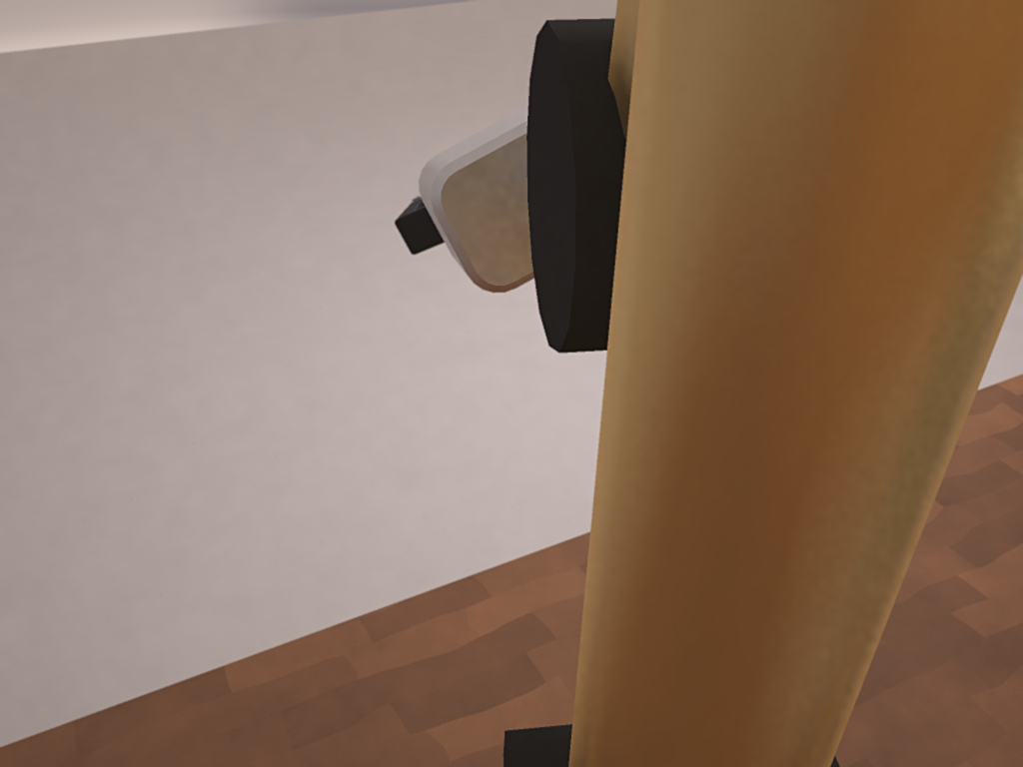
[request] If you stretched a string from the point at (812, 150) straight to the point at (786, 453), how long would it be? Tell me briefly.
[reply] Estimated: 5 cm.
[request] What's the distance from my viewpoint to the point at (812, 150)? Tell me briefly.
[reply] Estimated at 13 cm.
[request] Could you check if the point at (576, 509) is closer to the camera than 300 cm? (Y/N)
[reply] Y
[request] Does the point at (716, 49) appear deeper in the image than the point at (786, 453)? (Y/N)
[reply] N
